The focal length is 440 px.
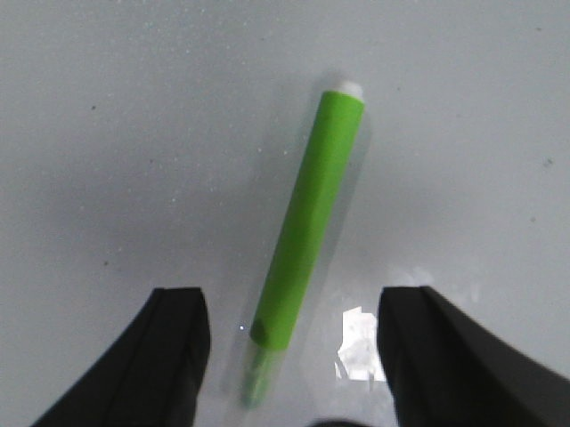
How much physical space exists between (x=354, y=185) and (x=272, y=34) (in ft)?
0.215

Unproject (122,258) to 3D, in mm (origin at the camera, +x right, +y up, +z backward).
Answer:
(-63, -22, -174)

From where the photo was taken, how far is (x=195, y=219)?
0.565ft

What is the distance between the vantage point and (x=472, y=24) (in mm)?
166

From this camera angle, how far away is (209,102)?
17.0 cm

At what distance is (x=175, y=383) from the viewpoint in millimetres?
80

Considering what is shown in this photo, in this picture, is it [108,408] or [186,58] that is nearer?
[108,408]

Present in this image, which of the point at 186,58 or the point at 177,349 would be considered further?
the point at 186,58

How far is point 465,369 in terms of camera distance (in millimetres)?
82

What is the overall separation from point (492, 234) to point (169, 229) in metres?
0.125

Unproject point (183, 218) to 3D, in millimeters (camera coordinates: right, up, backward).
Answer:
(-39, -6, -172)

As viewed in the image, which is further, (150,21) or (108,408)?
(150,21)

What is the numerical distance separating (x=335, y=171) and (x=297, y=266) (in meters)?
0.039

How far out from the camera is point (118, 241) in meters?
0.174

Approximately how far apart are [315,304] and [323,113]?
0.074m

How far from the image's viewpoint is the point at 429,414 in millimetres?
77

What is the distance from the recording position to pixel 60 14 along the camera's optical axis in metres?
0.171

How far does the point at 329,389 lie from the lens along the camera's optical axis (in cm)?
17.4

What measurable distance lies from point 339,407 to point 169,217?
10.1 cm

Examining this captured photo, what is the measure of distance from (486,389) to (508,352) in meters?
0.010

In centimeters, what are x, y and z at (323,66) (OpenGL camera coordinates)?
(1.6, 5.2, -16.8)
